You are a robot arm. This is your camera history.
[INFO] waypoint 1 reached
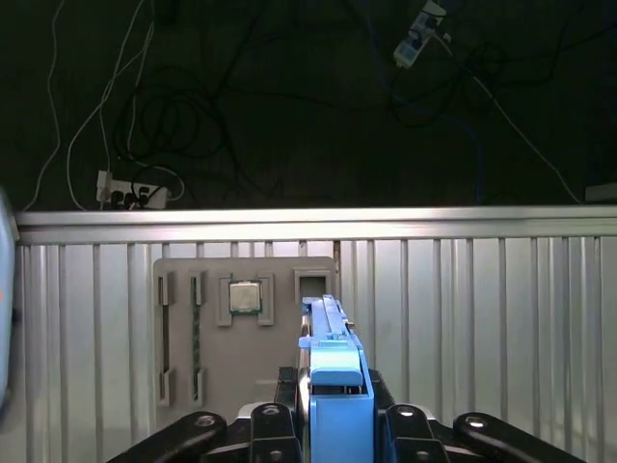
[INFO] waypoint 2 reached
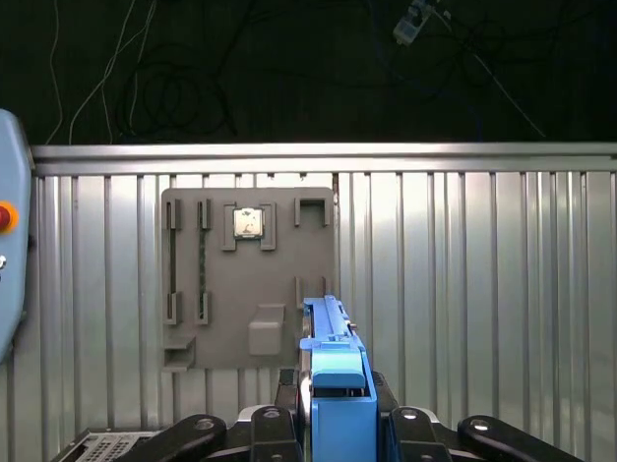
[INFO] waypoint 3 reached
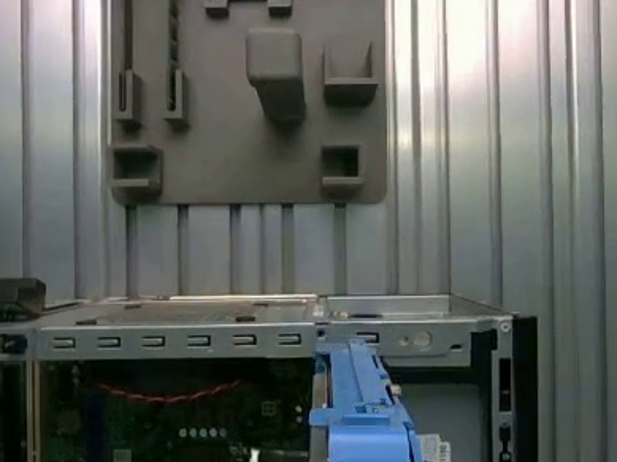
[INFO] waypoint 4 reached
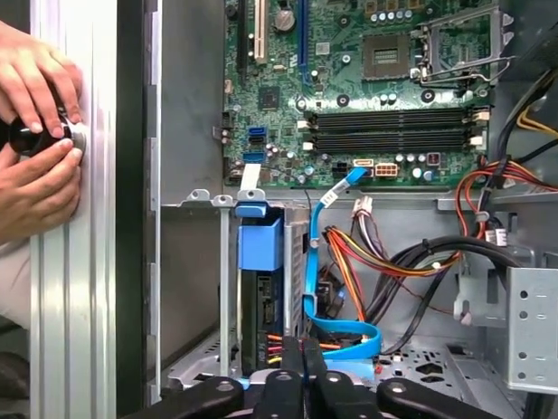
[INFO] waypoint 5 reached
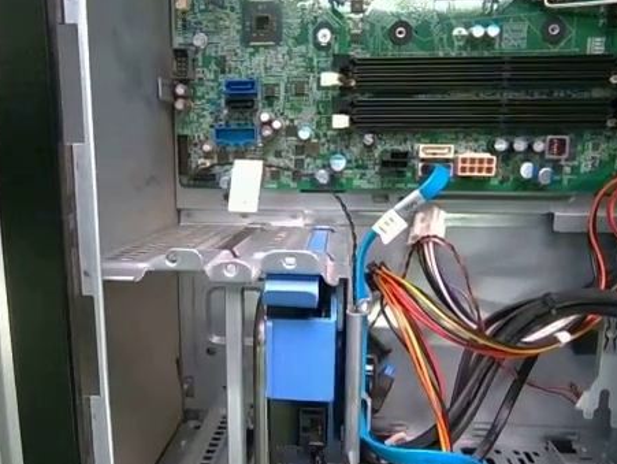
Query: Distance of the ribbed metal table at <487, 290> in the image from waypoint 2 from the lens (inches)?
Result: 19.3
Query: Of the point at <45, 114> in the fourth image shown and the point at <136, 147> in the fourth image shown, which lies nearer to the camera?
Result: point at <136, 147> in the fourth image shown
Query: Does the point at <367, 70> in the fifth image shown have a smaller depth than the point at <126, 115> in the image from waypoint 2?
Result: yes
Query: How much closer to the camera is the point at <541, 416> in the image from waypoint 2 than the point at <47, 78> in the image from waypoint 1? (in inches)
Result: 31.5
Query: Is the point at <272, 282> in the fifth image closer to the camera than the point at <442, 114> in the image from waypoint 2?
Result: yes
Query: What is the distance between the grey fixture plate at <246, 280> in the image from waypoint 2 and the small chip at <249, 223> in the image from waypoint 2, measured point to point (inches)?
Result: 2.7
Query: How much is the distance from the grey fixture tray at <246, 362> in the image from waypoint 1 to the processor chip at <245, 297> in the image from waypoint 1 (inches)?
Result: 3.0
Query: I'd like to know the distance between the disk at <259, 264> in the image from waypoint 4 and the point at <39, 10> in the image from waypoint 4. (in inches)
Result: 18.6
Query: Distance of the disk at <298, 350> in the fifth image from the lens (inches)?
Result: 6.6
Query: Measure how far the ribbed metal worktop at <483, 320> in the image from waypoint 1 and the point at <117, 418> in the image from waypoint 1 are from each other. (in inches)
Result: 17.7
